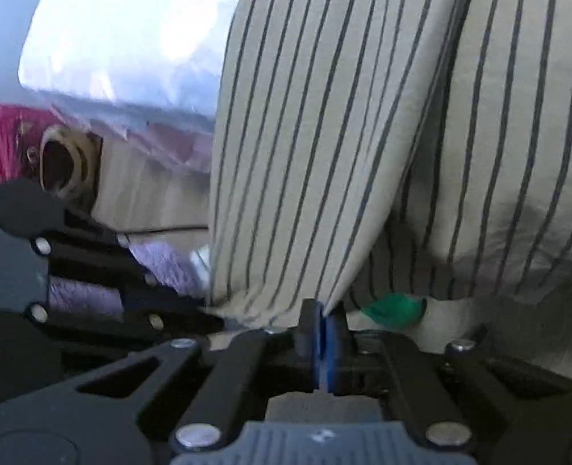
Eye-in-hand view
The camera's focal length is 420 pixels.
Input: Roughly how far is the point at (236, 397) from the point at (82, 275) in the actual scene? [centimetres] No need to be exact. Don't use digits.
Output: Twelve centimetres.
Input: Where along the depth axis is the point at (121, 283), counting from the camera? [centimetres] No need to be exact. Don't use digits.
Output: Seventeen centimetres.
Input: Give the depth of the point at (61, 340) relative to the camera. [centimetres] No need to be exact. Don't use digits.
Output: Thirteen centimetres.
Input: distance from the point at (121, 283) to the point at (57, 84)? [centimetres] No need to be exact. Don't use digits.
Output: Forty-four centimetres.
